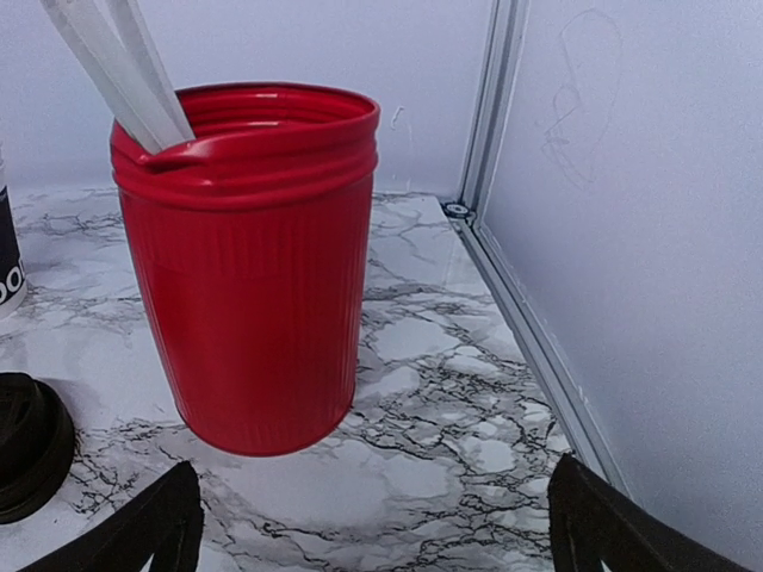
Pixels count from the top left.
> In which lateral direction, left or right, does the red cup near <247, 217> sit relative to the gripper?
left
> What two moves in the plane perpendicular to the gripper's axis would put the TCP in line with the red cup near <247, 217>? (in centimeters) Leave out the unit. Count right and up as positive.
(-4, 5)
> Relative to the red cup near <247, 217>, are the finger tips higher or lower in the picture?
lower
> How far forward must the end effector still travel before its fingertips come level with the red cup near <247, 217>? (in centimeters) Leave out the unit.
5
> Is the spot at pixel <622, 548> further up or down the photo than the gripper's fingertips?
down
